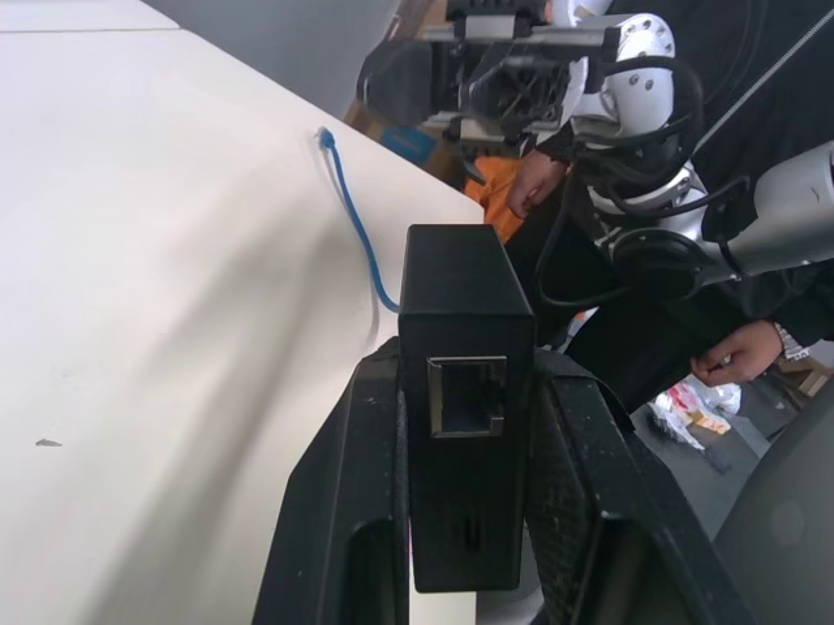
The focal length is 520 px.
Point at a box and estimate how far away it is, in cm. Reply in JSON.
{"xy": [463, 391], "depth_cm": 7.9}
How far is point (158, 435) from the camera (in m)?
0.185
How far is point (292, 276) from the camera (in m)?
0.306
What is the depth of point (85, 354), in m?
0.195
